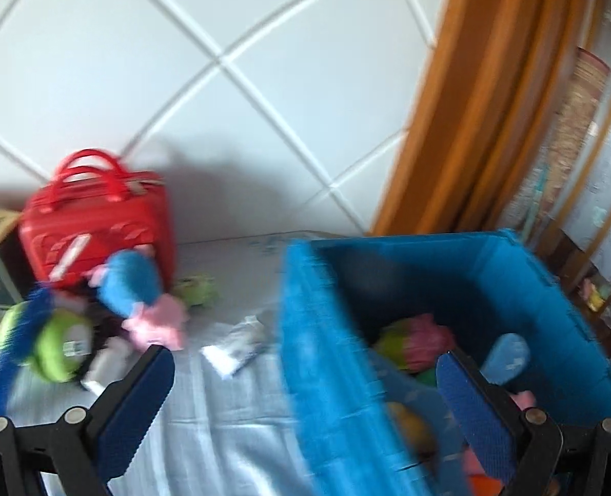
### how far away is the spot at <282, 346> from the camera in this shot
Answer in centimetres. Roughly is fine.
42

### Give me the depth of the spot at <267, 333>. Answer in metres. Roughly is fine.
0.60

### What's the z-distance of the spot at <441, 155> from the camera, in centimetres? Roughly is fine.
71

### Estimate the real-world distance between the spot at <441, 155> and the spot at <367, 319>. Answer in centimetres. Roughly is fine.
48

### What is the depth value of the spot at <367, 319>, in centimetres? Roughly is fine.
48

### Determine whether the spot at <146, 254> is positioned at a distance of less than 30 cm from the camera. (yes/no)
No

